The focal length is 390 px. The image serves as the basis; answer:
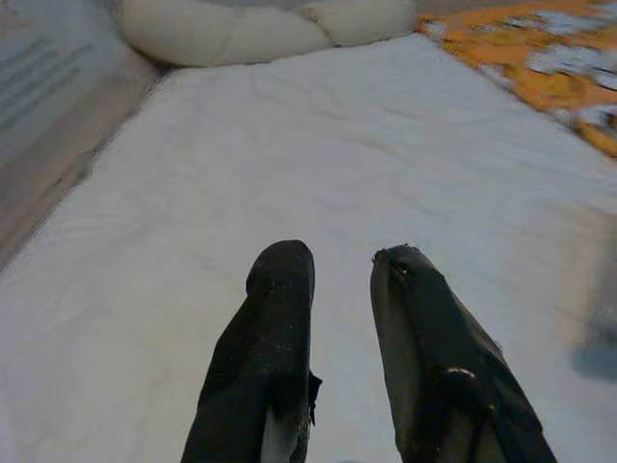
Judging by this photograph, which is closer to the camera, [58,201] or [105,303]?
[105,303]

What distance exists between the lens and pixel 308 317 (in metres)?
0.07

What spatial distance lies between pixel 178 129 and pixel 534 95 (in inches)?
24.08

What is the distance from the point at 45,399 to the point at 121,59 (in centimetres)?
78.9

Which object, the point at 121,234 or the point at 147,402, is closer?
the point at 147,402

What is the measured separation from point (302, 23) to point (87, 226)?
2.489 ft

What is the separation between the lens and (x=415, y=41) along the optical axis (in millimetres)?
954

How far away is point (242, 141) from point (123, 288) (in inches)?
12.99

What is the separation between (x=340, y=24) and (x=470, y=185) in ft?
2.28

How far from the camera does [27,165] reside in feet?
1.83

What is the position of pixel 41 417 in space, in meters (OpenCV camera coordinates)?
(-0.202, 0.137, 0.295)

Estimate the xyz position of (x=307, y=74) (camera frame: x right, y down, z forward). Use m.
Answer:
(-0.009, -0.348, 0.858)

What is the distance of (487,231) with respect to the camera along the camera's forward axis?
0.41 m

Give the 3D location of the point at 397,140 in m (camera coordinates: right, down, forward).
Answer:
(0.130, -0.141, 0.590)

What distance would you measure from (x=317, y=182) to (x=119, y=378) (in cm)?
32.1

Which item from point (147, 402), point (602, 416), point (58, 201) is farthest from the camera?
point (58, 201)

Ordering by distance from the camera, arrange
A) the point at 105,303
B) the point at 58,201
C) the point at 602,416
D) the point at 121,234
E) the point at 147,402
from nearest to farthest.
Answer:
the point at 602,416 < the point at 147,402 < the point at 105,303 < the point at 121,234 < the point at 58,201

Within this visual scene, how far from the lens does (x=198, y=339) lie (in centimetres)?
33.9

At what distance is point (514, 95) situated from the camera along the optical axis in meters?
0.66

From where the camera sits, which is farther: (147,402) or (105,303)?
(105,303)

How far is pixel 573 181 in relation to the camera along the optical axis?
0.46 metres

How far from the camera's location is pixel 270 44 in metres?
0.96

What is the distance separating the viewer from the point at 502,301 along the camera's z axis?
1.111ft
